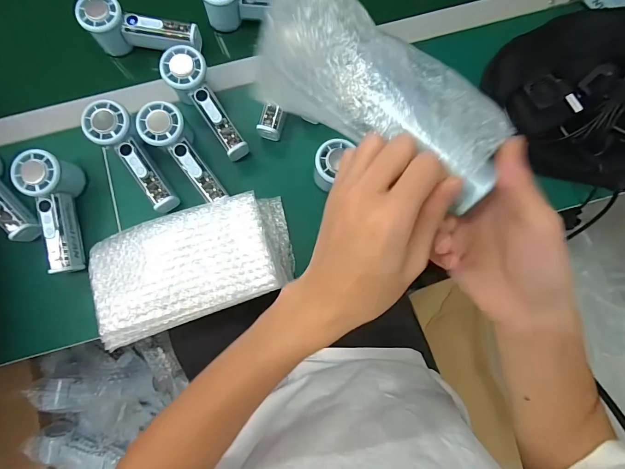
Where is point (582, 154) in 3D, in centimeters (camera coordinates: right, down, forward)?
(35.8, -10.5, 44.8)

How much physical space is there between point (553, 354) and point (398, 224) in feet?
0.550

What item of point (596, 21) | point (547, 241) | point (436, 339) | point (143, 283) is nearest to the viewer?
point (547, 241)

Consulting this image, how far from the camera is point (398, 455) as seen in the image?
296 millimetres

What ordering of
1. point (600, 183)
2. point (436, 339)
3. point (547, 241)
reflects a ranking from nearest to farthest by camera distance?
point (547, 241) < point (600, 183) < point (436, 339)

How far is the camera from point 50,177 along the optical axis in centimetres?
41.2

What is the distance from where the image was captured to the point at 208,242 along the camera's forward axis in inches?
16.28

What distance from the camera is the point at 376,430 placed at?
0.334 metres

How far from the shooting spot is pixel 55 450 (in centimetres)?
68.2

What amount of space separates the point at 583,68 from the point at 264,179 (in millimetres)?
458

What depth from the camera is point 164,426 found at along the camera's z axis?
0.879 ft

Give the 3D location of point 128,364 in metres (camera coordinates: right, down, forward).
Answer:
(-0.396, 0.280, 0.726)

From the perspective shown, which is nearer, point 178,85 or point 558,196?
point 178,85

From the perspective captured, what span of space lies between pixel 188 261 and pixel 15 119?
0.366 m

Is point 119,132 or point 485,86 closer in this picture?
point 119,132

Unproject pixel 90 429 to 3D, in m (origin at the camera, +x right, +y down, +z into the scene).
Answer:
(-0.465, 0.408, 0.706)

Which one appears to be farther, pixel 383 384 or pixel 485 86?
pixel 485 86

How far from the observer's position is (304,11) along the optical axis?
0.787ft

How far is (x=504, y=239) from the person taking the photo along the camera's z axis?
9.29 inches

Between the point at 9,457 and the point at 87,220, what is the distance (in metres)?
0.799

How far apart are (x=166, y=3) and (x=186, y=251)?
0.858 m

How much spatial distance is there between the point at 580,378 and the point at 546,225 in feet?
0.419

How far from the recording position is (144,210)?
19.57 inches
